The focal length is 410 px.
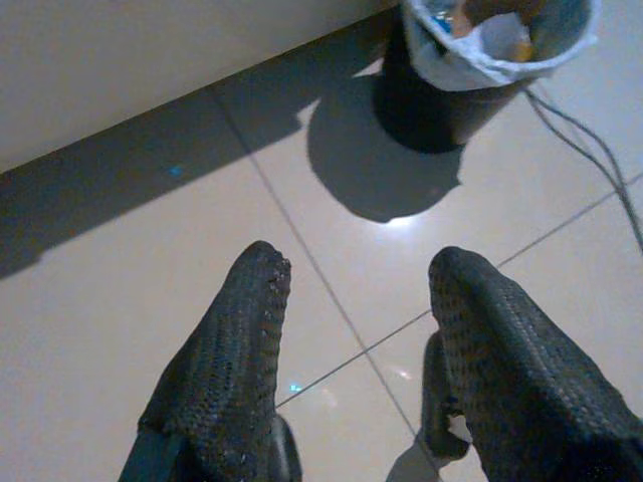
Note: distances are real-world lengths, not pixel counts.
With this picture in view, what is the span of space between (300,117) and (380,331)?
38.7 cm

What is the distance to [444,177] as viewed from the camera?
0.720 m

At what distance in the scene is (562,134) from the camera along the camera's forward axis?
767 millimetres

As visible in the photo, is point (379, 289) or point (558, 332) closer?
point (558, 332)

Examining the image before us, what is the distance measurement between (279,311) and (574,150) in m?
0.849

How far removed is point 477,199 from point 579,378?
702mm

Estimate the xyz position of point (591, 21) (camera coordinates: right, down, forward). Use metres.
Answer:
(0.306, -0.254, 0.464)

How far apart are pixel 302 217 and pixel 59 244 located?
1.252ft

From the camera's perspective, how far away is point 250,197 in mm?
673

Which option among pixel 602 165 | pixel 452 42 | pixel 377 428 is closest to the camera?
pixel 452 42

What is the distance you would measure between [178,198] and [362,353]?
0.387 meters

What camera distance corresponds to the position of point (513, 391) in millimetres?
64

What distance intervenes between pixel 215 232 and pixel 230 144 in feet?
0.507

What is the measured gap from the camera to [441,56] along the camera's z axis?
1.529ft

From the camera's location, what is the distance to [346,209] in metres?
0.685

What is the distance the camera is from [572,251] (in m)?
0.712

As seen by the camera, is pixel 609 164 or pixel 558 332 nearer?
pixel 558 332

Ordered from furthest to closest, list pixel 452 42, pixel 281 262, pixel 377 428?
1. pixel 377 428
2. pixel 452 42
3. pixel 281 262

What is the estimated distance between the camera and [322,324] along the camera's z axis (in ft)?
2.090

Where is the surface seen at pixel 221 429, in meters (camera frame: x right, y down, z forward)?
(-0.015, 0.027, 0.058)

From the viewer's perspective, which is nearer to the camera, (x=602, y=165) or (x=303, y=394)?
(x=303, y=394)

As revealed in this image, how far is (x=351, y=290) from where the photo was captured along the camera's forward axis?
65.3cm

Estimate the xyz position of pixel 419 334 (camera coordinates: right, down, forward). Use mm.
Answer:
(149, 148, 644)
